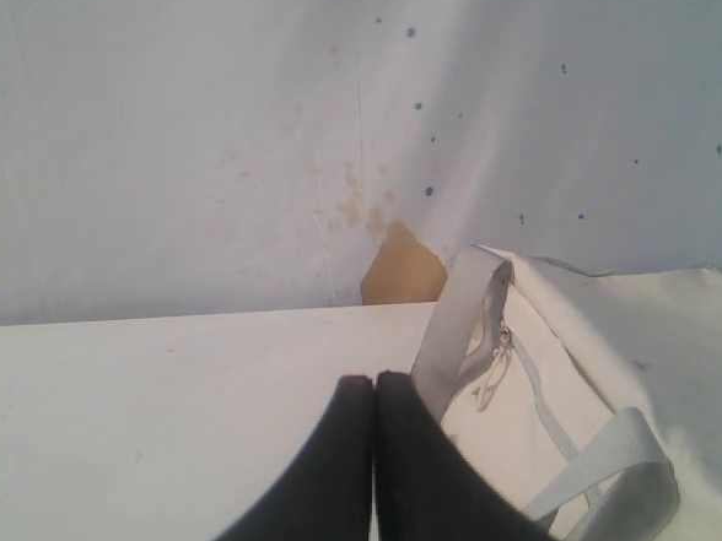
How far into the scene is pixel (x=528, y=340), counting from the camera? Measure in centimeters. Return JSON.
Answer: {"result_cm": 43.0}
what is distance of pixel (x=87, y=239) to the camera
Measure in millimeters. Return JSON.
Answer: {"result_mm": 798}
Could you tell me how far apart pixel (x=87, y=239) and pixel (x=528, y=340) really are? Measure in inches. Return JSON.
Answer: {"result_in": 24.0}
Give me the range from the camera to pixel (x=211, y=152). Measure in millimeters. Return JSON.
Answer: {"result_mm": 747}
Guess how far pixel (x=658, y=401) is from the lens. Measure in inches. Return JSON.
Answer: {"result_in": 11.7}
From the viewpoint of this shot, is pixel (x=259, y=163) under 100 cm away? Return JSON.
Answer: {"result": true}
